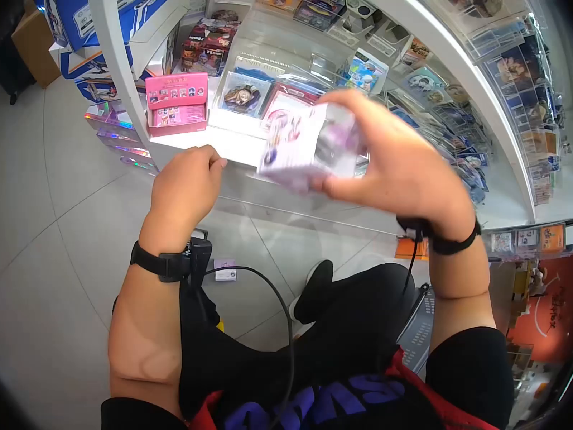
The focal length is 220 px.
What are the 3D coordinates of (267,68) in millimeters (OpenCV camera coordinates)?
(-37, -279, 352)

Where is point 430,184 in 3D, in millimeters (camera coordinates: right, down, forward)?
(128, -26, 164)

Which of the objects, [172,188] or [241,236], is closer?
[172,188]

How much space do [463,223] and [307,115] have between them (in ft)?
0.667

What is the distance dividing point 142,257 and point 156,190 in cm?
9.0

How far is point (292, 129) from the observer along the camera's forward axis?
0.219 metres

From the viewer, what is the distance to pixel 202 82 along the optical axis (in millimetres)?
300

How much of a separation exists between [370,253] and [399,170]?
101.8 cm

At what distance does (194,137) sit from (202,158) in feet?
0.488

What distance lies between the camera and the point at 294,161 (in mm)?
202

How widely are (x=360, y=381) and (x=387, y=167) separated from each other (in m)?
0.299

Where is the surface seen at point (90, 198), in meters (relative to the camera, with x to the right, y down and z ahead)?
(-0.795, -0.055, 0.622)

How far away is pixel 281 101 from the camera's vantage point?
39.2 centimetres

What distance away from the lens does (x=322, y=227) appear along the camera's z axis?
0.992 meters

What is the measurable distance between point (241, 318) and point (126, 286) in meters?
0.650

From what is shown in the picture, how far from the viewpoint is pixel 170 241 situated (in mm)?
229

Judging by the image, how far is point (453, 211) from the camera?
16.8cm

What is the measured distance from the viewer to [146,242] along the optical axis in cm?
22.1

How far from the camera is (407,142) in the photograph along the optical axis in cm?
16.4

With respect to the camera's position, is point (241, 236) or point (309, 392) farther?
point (241, 236)
